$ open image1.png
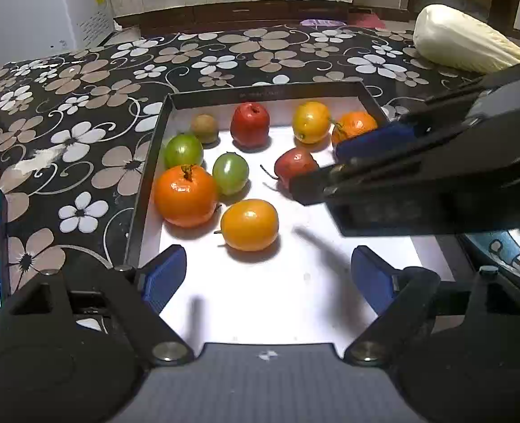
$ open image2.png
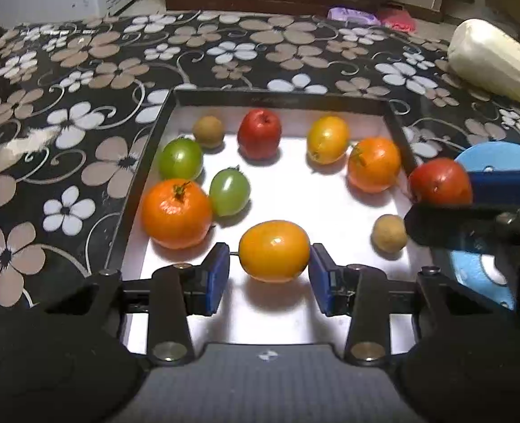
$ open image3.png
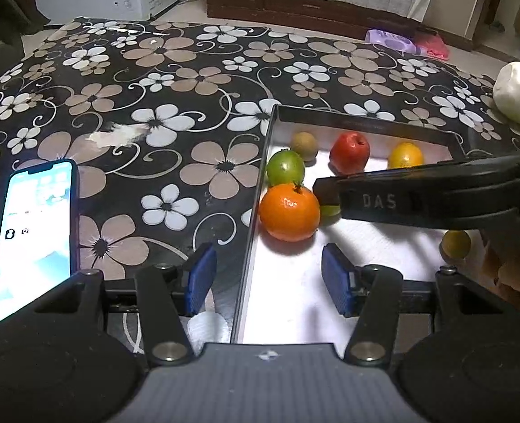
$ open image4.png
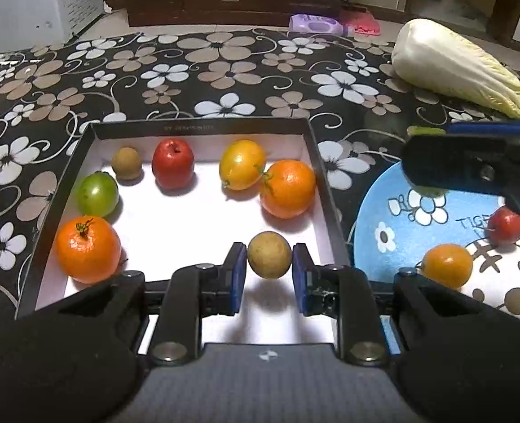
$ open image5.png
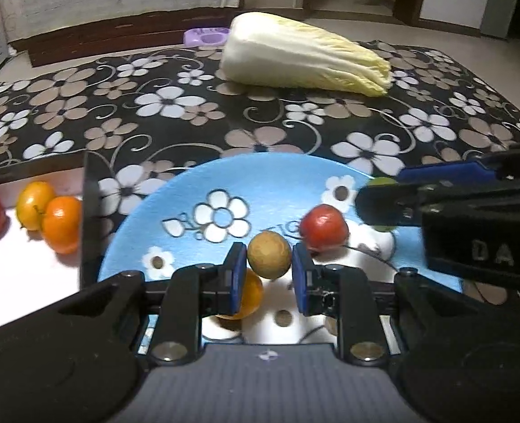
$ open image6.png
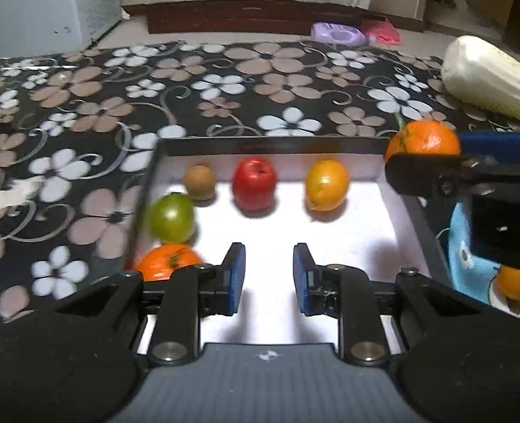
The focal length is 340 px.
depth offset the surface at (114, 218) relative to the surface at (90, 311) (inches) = 6.1
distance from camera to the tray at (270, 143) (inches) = 9.3
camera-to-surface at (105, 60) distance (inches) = 16.1
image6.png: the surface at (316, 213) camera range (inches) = 9.5
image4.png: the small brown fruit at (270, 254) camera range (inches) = 5.8
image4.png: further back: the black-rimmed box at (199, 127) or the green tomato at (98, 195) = black-rimmed box
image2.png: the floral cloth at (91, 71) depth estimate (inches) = 13.3
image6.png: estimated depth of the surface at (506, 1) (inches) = 74.6
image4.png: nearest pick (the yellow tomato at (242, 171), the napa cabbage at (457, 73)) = yellow tomato
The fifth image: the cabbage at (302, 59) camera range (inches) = 13.2
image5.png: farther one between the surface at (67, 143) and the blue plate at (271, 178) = surface at (67, 143)
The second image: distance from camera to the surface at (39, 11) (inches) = 51.6
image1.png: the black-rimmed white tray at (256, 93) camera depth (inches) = 10.8
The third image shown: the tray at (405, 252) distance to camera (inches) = 9.3
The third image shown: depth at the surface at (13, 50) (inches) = 34.6
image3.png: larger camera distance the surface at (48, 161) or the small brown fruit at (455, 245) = surface at (48, 161)
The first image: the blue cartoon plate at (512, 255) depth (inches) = 7.4
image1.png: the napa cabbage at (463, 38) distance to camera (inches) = 13.3
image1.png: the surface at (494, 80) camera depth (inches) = 5.2
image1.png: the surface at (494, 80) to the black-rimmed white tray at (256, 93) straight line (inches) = 7.6
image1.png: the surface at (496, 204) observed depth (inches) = 2.7
